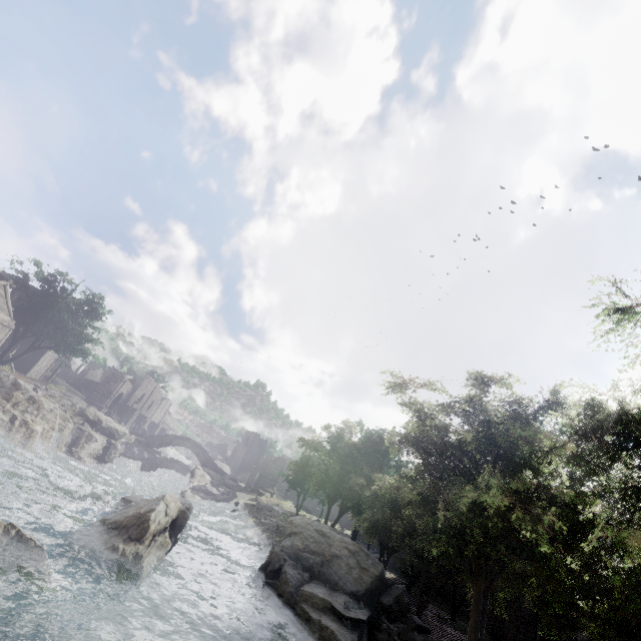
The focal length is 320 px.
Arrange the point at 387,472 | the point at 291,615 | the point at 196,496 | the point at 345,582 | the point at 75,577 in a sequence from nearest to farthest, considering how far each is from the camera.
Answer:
the point at 75,577 → the point at 291,615 → the point at 345,582 → the point at 387,472 → the point at 196,496

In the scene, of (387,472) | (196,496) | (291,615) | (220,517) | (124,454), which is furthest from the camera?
(124,454)

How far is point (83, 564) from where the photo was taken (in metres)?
12.6

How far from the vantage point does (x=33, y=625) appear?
9.62 m

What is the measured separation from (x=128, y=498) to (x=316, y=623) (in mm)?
13493

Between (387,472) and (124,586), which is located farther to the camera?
(387,472)

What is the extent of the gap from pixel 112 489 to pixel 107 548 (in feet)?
57.4

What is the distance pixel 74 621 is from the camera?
10.6 metres

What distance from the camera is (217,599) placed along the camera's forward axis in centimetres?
1555

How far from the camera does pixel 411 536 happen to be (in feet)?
65.5

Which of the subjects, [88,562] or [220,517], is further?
[220,517]

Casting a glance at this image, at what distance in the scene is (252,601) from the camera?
16.2 m

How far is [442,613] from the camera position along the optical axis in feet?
84.1

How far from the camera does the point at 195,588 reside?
16.1 meters

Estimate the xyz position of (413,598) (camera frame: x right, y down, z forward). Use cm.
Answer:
(749, 2248, 2592)

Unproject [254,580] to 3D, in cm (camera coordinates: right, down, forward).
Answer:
(-387, 1533, 1891)

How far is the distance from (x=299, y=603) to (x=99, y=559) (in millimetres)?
9120

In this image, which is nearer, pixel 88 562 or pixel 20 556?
pixel 20 556

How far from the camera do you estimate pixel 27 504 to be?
1694cm

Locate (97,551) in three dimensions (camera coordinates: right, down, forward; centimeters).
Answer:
(-897, 929, 1290)

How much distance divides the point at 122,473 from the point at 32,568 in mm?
27295

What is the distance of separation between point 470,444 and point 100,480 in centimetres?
3089

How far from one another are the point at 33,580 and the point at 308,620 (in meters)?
10.9
